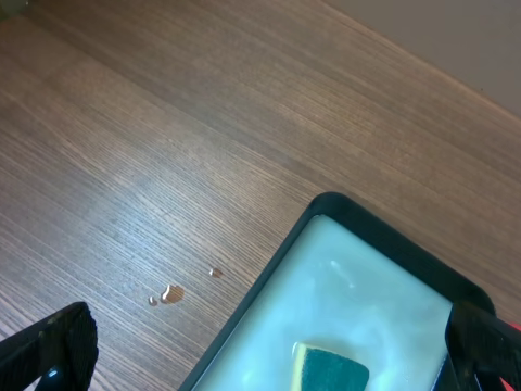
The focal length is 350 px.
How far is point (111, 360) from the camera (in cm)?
27.7
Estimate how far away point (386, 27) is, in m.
0.47
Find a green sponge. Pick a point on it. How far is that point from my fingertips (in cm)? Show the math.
Where the fingertips would meet: at (268, 321), depth ≈ 9.5 cm
Green sponge: at (326, 370), depth ≈ 26.9 cm
Ahead = object depth - fingertip depth = 26.9 - 9.5 = 17.4 cm
Right of the fingertips ≈ 4.2 cm
Down from the fingertips ≈ 10.0 cm
Straight-line distance = √(ahead² + right² + down²) = √(17.4² + 4.2² + 10.0²) = 20.5 cm
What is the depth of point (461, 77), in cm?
46.5
